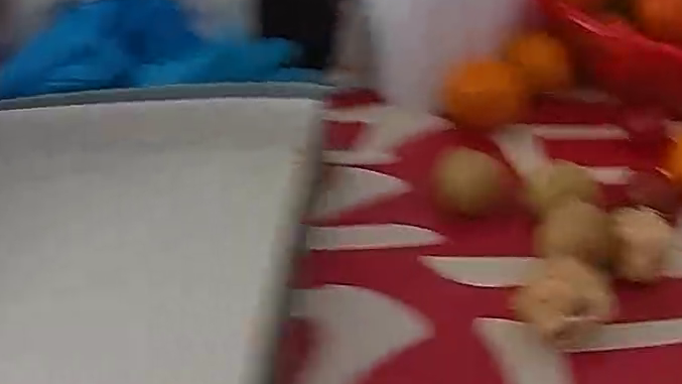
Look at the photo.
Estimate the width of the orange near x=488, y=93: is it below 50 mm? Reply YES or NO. YES
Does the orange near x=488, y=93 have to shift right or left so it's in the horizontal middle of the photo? left
